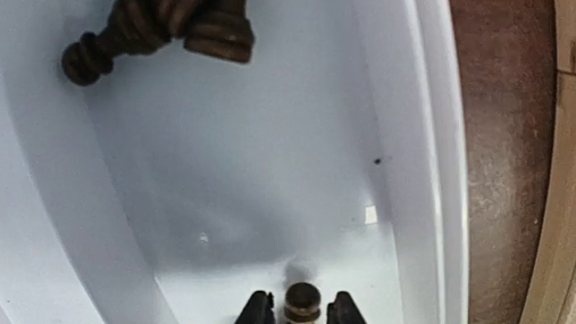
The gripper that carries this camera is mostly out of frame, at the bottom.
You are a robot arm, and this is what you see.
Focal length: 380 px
Operator: Robot, how far are your fingertips from the white tray seen at (106, 221)?
Robot: ~0.057 metres
